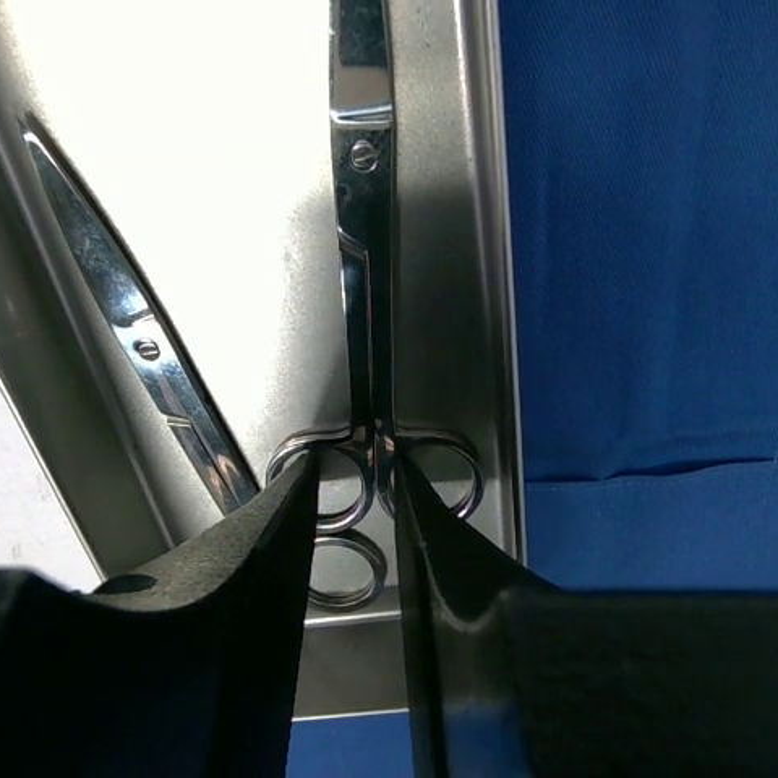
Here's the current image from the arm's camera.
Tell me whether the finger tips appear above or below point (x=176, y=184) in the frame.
Below.
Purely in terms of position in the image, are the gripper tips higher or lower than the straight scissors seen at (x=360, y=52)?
Lower.
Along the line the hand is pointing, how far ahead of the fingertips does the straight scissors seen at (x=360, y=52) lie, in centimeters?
Approximately 3.1 cm.
